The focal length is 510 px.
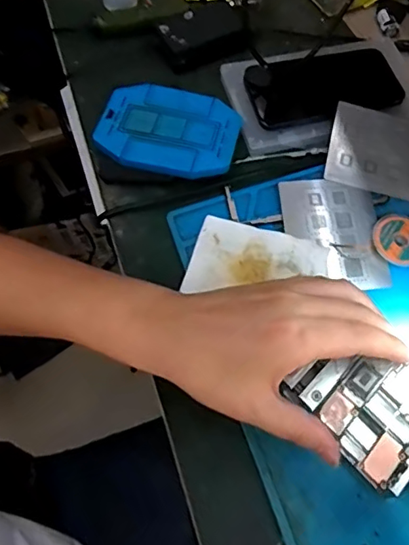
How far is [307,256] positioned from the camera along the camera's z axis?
39.7cm

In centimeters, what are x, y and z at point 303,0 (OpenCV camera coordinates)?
(11.2, -31.4, 53.3)

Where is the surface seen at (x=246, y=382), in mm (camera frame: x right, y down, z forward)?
(25, 59, 298)

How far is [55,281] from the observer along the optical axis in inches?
13.61

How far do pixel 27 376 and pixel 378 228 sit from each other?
3.016ft

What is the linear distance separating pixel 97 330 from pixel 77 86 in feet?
0.902

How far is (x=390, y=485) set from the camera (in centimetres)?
30.4

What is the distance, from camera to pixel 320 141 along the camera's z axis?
1.444 ft

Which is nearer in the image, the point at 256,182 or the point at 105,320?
the point at 105,320

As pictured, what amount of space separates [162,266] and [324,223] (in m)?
0.135

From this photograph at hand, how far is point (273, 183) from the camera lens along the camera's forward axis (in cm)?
42.9

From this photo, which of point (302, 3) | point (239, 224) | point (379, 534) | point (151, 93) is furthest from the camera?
point (302, 3)

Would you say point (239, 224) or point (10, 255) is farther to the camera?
point (239, 224)

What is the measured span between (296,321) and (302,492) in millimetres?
119

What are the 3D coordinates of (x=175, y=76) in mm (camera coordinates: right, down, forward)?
(-29, -198, 494)

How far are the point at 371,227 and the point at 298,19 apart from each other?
0.891ft

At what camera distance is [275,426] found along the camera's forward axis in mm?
309

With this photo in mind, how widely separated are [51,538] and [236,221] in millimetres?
275

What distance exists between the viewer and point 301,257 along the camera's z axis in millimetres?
398

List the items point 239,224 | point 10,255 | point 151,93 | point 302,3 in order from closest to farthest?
point 10,255 < point 239,224 < point 151,93 < point 302,3

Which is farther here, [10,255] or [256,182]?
[256,182]

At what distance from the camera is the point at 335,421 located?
319 millimetres

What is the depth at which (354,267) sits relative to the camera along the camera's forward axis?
396mm
